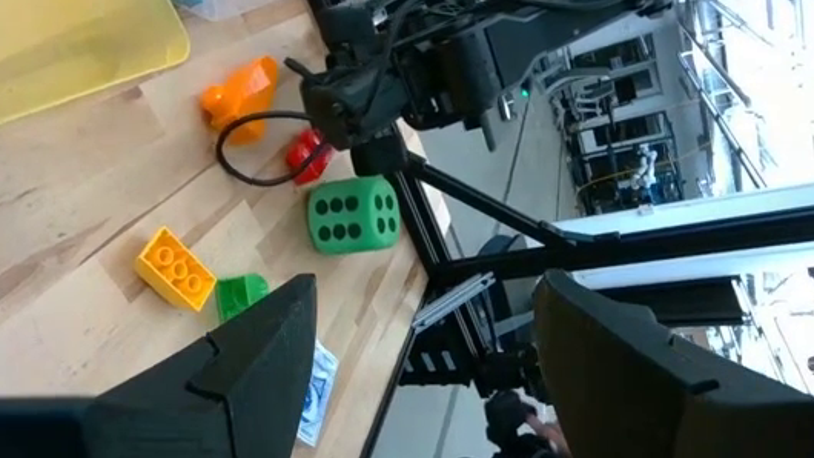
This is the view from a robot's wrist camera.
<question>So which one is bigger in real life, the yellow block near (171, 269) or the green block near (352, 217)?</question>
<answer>the green block</answer>
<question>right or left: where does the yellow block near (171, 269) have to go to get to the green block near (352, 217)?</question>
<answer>right</answer>
